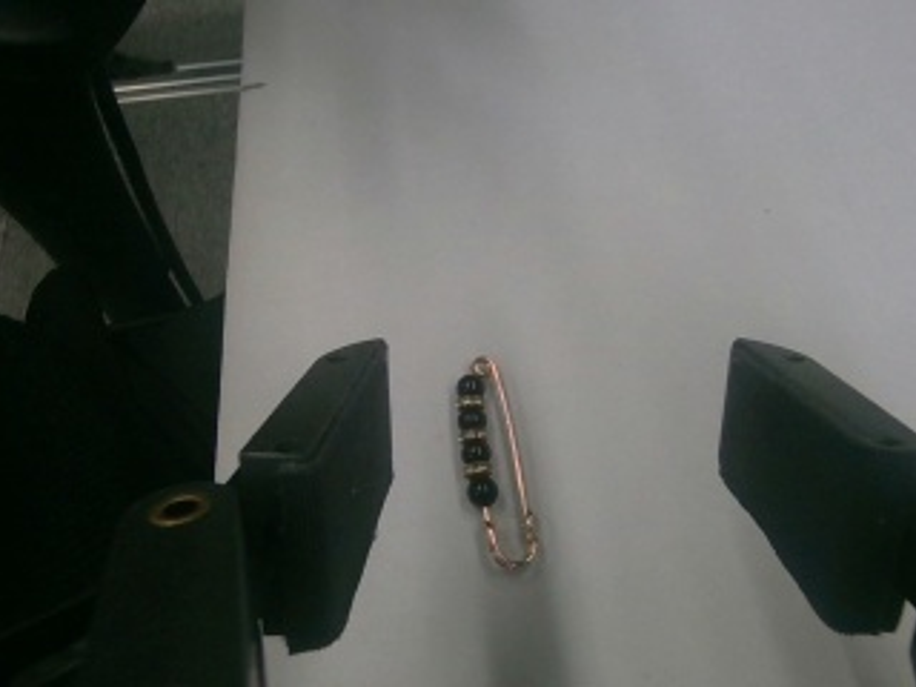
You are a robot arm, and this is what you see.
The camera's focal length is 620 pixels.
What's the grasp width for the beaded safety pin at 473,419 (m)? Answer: It's about 0.015 m across.
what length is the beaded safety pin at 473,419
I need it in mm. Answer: My estimate is 52 mm.
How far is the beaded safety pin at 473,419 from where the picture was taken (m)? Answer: It's about 0.164 m away.
